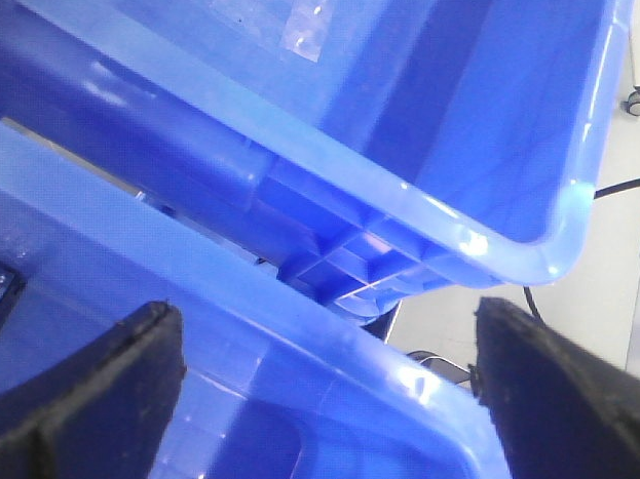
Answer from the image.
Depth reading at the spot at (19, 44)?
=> It's 15.1 cm away.
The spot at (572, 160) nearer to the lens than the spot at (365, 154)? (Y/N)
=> Y
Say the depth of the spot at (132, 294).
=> Approximately 17.5 cm.
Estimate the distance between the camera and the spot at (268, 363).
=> Looks like 16.9 cm.
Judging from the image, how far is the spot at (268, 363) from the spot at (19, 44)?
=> I get 12.5 cm.
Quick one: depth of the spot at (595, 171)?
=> 18.9 cm from the camera.
